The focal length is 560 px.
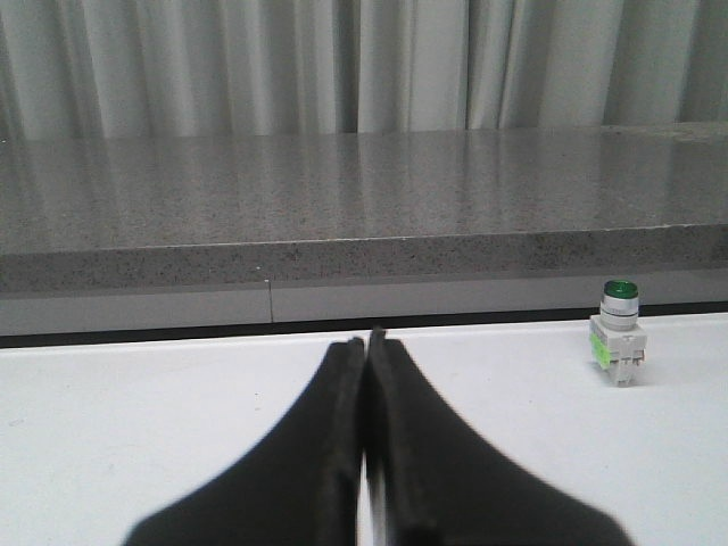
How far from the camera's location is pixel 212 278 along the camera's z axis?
51.3 centimetres

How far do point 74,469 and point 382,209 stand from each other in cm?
36.1

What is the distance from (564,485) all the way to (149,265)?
378 millimetres

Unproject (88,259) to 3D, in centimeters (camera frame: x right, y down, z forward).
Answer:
(-24.6, 1.1, 49.9)

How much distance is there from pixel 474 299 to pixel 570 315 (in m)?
0.10

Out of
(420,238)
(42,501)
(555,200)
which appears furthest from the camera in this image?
(555,200)

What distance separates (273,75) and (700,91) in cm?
86.9

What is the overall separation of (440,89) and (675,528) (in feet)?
2.94

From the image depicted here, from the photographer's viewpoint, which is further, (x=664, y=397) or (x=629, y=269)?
(x=629, y=269)

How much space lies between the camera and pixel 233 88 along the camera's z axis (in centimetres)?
108.7

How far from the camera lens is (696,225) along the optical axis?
1.714 ft

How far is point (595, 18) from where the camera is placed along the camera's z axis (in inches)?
42.16

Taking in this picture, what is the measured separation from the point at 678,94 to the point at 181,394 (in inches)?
43.99

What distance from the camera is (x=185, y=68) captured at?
104.2 cm

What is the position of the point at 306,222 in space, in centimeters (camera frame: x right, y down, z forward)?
(-5.9, -2.6, 56.0)

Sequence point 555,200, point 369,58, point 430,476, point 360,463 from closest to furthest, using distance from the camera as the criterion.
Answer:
point 430,476 → point 360,463 → point 555,200 → point 369,58

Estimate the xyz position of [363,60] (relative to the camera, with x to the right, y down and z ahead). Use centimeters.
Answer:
(-0.3, -35.2, 105.5)

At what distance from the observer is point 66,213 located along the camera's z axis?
0.61m

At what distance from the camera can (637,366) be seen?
44.2cm

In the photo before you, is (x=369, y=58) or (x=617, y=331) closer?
(x=617, y=331)

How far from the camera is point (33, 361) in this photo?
50.3cm

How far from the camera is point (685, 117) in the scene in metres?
1.17
